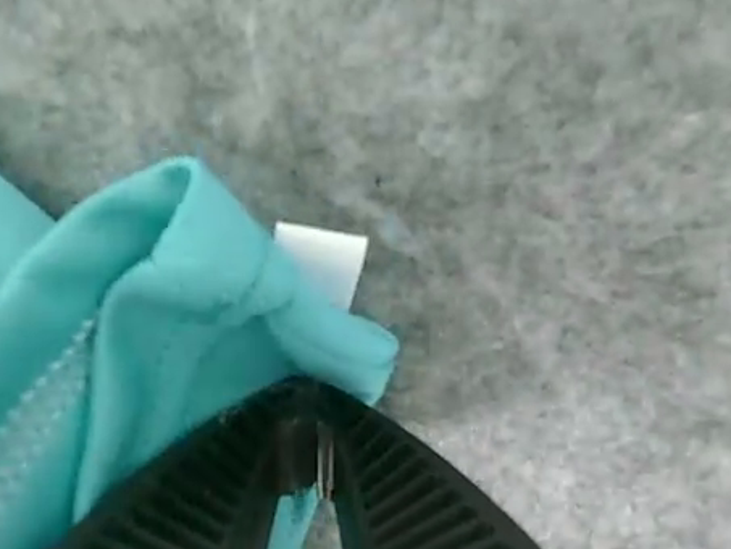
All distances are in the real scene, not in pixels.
Distance (pixel (370, 33), pixel (309, 78)) - 0.4 in.
range to pixel (370, 33) - 3.9 in.
Distance (pixel (20, 16), pixel (120, 233)) - 1.5 in.
pixel (28, 47) z-depth - 4.0 in.
depth at pixel (120, 233) - 3.4 in.
camera-to-pixel (309, 78) distance - 4.0 in.
